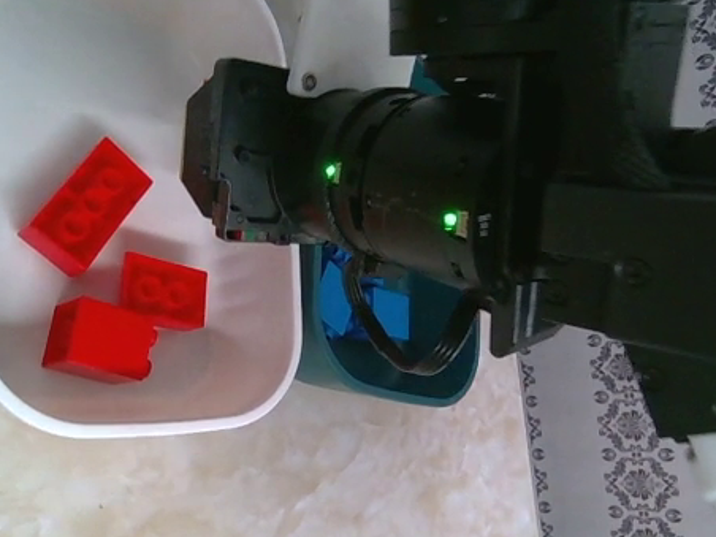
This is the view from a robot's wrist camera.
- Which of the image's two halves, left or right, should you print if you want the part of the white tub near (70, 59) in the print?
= left
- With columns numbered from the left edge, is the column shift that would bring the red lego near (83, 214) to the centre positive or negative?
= positive
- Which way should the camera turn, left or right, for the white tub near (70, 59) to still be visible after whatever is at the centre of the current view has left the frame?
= left
